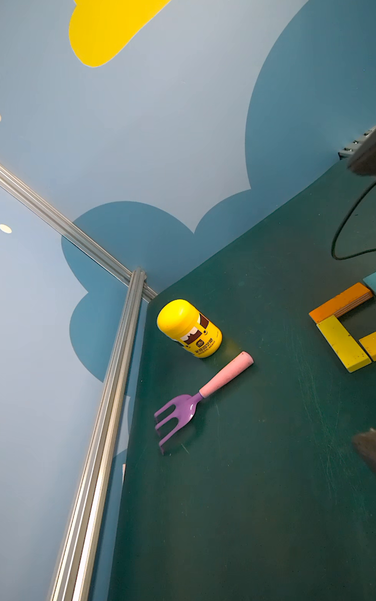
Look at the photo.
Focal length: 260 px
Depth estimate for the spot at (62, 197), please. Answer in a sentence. Relative to the camera, the spot at (62, 197) sits at a depth of 0.709 m.
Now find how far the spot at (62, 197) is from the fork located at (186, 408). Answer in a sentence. Measured point to point, the fork located at (186, 408) and the spot at (62, 197) are 0.615 m apart.
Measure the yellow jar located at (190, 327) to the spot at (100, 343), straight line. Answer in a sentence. The vector from the yellow jar located at (190, 327) to the spot at (100, 343) has a length of 0.244 m.
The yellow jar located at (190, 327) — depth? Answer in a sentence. From where the picture was taken, the yellow jar located at (190, 327) is about 0.451 m away.
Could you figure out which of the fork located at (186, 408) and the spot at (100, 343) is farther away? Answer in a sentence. Of the fork located at (186, 408) and the spot at (100, 343), the camera is farther from the spot at (100, 343).
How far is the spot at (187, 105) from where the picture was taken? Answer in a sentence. The camera sees the spot at (187, 105) at a depth of 0.615 m.
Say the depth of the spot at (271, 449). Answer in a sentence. The range from the camera to the spot at (271, 449) is 0.318 m.
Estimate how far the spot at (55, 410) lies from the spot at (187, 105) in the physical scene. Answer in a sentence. Going straight from the spot at (187, 105) to the spot at (55, 410) covers 0.696 m.
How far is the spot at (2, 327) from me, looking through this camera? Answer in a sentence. The spot at (2, 327) has a depth from the camera of 0.457 m.
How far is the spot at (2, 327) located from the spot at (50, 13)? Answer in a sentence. The spot at (2, 327) and the spot at (50, 13) are 0.614 m apart.
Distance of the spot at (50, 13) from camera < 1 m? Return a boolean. True
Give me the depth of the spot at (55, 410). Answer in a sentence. The image puts the spot at (55, 410) at a depth of 0.440 m.
